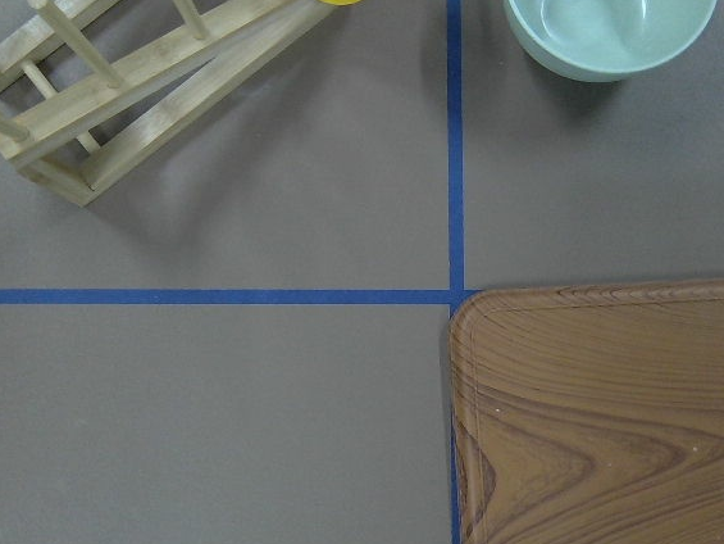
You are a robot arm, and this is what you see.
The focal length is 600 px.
lens-to-surface at (85,7) distance: 16.2 inches
measured depth of the surface at (395,471): 15.4 inches
the surface at (119,431) depth from viewpoint: 15.5 inches
the surface at (602,411) z distance from camera: 15.1 inches
the surface at (344,117) observed depth: 16.5 inches
camera-to-surface at (59,430) distance: 15.6 inches
the surface at (541,23) distance from viewpoint: 16.4 inches
